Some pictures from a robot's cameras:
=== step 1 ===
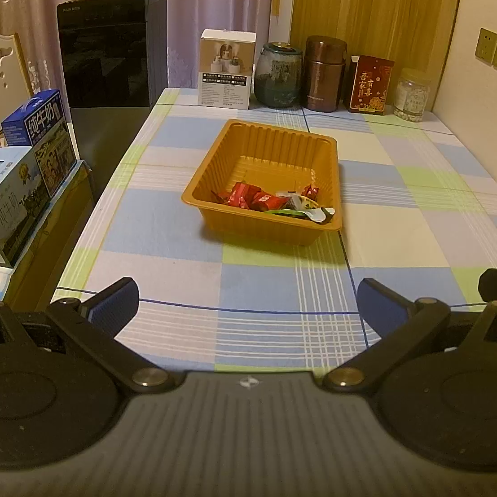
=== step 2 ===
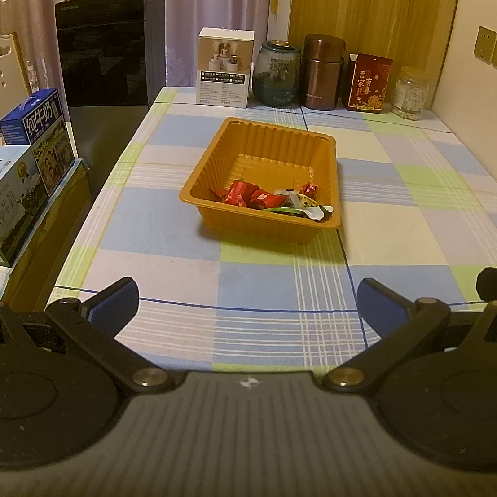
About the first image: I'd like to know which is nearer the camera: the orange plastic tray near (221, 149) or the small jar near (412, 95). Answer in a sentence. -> It's the orange plastic tray.
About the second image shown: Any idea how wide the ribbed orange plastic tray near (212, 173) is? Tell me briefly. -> Looks like 21.5 cm.
